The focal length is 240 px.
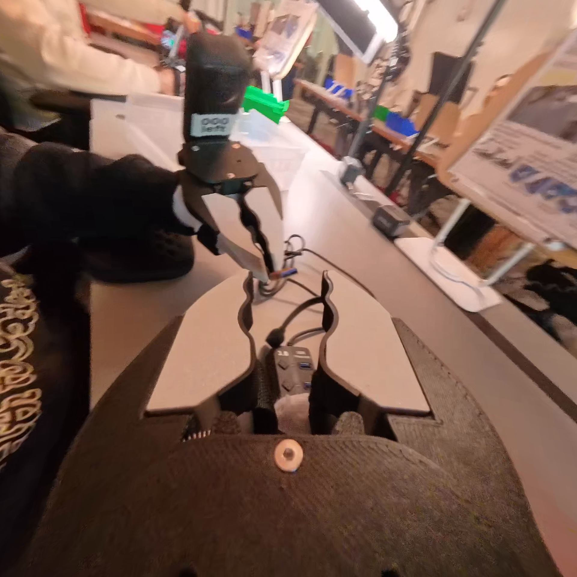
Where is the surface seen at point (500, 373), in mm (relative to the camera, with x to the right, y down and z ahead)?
(331, 132, 377)

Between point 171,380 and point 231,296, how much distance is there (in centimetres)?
4.3

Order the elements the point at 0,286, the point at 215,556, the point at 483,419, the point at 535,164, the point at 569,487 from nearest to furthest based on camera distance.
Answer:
1. the point at 215,556
2. the point at 483,419
3. the point at 0,286
4. the point at 569,487
5. the point at 535,164

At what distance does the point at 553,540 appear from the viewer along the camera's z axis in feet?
0.77

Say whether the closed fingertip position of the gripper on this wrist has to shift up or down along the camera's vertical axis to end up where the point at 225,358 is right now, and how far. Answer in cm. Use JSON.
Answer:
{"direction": "down", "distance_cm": 3.0}

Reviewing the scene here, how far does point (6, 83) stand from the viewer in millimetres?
637

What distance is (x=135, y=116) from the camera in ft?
1.50

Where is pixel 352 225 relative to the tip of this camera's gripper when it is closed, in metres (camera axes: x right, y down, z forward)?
(0.151, -0.139, 0.425)

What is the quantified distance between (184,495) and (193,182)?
0.23 metres

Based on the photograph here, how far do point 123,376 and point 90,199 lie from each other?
279mm

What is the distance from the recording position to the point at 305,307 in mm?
343

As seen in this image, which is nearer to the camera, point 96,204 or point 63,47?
point 96,204

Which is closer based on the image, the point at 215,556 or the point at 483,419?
the point at 215,556

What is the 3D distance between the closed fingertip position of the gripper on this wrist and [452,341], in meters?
0.38

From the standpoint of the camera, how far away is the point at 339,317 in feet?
0.30

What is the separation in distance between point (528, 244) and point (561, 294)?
1.31 meters

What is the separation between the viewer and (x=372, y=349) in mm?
80

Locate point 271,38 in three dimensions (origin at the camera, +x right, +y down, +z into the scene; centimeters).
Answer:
(-7.1, -106.1, 102.9)

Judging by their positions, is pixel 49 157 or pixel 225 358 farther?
pixel 49 157

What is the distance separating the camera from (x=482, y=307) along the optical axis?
19.30 inches

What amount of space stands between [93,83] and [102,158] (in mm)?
601

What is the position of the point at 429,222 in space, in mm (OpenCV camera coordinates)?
(1658, -781, 2852)

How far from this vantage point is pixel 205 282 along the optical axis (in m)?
0.32

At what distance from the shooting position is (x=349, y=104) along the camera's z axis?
88.37 inches

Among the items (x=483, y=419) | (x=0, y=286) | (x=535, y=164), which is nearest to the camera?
(x=483, y=419)

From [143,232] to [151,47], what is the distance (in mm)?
1530

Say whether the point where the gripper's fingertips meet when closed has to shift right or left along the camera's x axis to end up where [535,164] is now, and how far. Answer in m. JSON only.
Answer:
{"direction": "right", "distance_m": 0.413}
